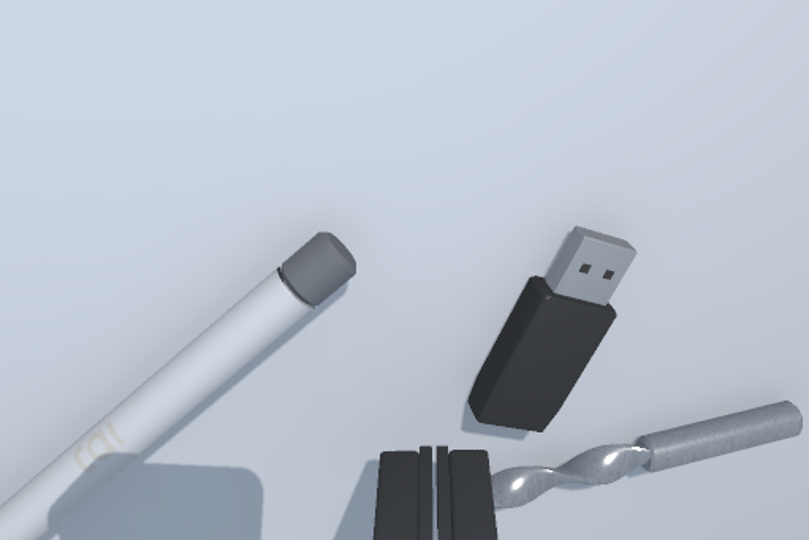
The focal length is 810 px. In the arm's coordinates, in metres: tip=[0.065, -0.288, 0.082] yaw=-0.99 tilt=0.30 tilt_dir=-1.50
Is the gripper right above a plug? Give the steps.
Plug: at (551, 334)
Where the gripper would land: (419, 433)
Gap right in the image ≈ 0.024 m
Gap up in the image ≈ 0.025 m
Image right, in the arm's axes = (cos(yaw), sin(yaw)) = (cos(-0.99), sin(-0.99)) = (0.549, -0.836)
Image up, in the arm's axes = (-sin(yaw), cos(yaw)) = (0.836, 0.549)
Move = gap right × image right + gap up × image up = 0.024 × (0.549, -0.836) + 0.025 × (0.836, 0.549) = (0.034, -0.006) m
Target = tip + move = (0.065, -0.288) + (0.034, -0.006) = (0.099, -0.294) m
Distance to move = √(0.034² + (-0.006)²) = 0.035 m
Lined up (within 0.02 m)? 0.035 ≥ 0.02, so no
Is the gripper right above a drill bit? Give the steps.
Drill bit: at (653, 452)
Where the gripper would land: (419, 433)
Gap right in the image ≈ 0.051 m
Gap up in the image ≈ -0.013 m
Image right, in the arm's axes = (cos(yaw), sin(yaw)) = (cos(-0.99), sin(-0.99)) = (0.549, -0.836)
Image up, in the arm's axes = (-sin(yaw), cos(yaw)) = (0.836, 0.549)
Move = gap right × image right + gap up × image up = 0.051 × (0.549, -0.836) + (-0.013) × (0.836, 0.549) = (0.017, -0.050) m
Target = tip + move = (0.065, -0.288) + (0.017, -0.050) = (0.082, -0.338) m
Distance to move = √(0.017² + (-0.050)²) = 0.053 m
Lined up (within 0.02 m)? 0.053 ≥ 0.02, so no
